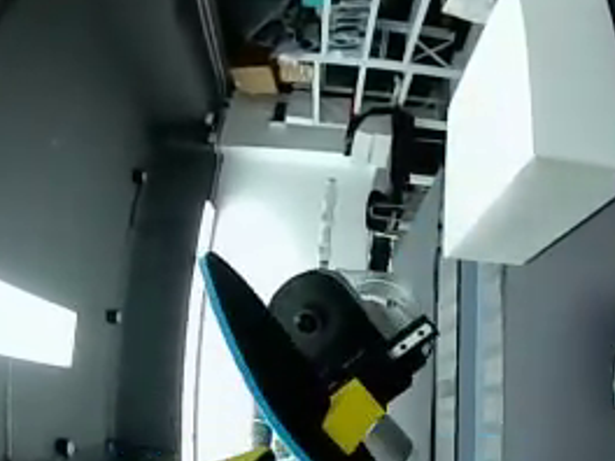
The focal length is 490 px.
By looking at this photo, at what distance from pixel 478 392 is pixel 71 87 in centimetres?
381.9

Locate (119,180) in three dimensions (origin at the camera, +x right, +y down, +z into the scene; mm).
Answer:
(-1944, -528, 4745)

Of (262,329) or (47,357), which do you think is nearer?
(262,329)

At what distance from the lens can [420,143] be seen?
372.0 centimetres

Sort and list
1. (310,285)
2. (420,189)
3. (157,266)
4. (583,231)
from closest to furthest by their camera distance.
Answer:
(310,285), (583,231), (420,189), (157,266)

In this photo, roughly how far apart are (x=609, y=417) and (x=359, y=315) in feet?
1.181

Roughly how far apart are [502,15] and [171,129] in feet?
17.489

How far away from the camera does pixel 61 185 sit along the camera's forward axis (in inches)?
146.58

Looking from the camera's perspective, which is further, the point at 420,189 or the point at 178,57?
the point at 178,57

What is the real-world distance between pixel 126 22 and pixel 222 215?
2295 mm

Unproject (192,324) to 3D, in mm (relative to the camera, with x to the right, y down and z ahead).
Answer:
(-1214, 919, 4884)

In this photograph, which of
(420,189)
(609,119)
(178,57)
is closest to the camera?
(609,119)

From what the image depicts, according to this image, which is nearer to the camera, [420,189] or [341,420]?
[341,420]

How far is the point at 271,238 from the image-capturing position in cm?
510.8

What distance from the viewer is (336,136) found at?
524.2cm

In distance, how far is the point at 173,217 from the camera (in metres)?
5.213

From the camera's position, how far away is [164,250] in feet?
16.777

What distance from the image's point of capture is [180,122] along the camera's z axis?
5.444 m

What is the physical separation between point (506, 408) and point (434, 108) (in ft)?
14.379

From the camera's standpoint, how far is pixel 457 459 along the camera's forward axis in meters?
1.105

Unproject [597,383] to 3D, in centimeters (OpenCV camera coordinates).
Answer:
(34.3, 18.5, 49.3)

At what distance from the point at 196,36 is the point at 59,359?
336.4 cm

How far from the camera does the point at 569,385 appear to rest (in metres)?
0.563
